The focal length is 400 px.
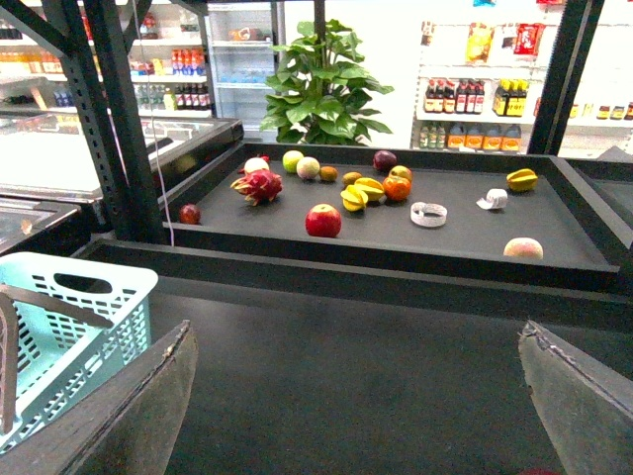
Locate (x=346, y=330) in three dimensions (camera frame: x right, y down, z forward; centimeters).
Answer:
(5.4, 16.0, 71.9)

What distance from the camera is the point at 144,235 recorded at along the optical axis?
917mm

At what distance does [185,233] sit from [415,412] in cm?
63.8

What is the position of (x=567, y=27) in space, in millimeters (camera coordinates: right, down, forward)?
(1007, -865, 1570)

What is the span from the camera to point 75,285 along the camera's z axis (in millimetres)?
697

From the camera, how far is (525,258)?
80.0cm

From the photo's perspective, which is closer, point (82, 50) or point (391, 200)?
point (82, 50)

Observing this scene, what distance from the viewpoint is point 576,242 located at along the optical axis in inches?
38.62

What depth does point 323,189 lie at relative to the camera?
1297 millimetres

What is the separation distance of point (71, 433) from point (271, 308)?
0.722 meters

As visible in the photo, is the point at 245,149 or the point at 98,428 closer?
the point at 98,428

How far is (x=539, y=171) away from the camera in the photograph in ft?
4.593

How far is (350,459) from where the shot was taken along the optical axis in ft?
1.701

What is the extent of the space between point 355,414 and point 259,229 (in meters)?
0.614

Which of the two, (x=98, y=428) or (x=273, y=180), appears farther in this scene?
(x=273, y=180)

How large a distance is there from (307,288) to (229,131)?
2.957 ft

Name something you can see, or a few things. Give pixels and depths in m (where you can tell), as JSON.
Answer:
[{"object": "mango", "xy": [521, 178], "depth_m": 1.251}, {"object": "raised black tray", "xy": [376, 259]}, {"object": "red apple", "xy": [323, 221], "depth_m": 1.011}, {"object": "pink dragon fruit", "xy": [259, 184], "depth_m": 1.183}]

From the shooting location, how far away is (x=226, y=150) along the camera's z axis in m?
1.477
